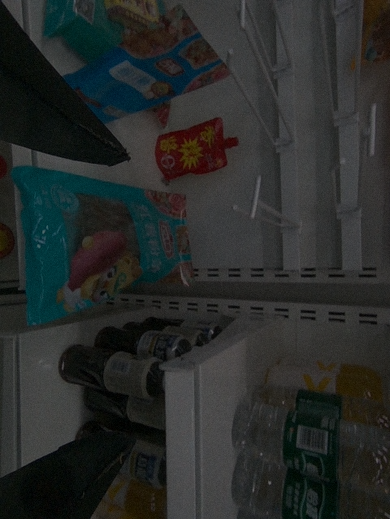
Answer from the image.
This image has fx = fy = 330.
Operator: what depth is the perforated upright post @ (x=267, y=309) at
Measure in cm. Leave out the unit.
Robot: 64.6
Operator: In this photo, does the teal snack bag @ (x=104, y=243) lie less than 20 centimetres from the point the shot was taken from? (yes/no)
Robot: No.
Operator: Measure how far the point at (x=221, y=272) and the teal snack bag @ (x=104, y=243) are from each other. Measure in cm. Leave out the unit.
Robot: 29.6
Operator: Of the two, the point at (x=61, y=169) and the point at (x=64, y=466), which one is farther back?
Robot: point at (x=61, y=169)
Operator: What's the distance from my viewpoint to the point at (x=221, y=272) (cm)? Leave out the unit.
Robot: 69.8
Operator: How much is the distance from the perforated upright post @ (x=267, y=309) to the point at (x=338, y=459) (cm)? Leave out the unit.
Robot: 33.2
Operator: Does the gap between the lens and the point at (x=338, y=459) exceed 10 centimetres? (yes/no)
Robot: Yes.
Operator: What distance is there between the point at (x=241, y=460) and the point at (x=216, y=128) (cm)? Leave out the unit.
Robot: 54.3
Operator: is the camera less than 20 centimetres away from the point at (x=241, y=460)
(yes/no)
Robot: No.
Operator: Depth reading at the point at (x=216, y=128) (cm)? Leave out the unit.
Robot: 61.2
